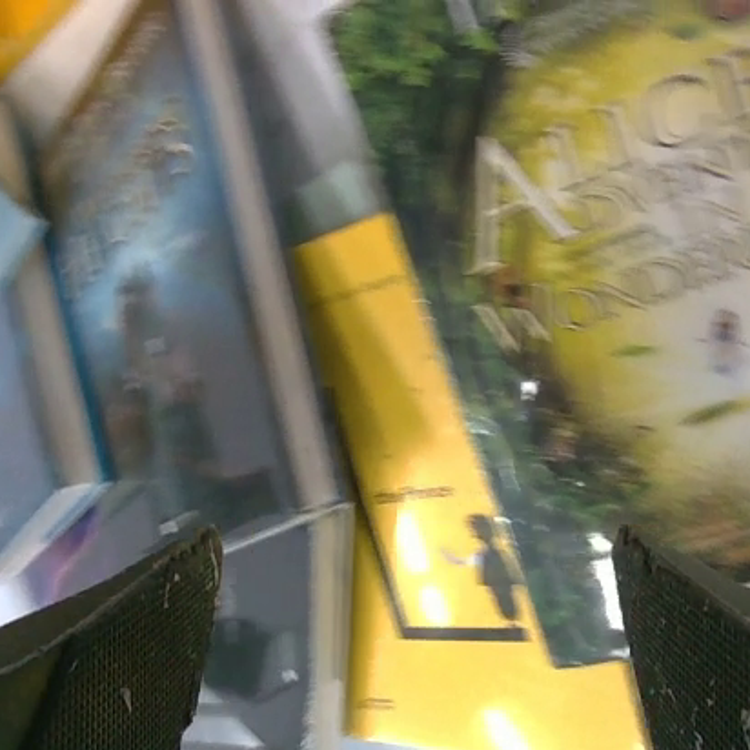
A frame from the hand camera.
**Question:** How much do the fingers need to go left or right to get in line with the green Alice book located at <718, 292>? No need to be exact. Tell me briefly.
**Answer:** 8 centimetres to the right, more or less.

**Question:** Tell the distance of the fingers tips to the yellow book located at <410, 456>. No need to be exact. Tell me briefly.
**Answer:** About 11 centimetres from the yellow book located at <410, 456>.

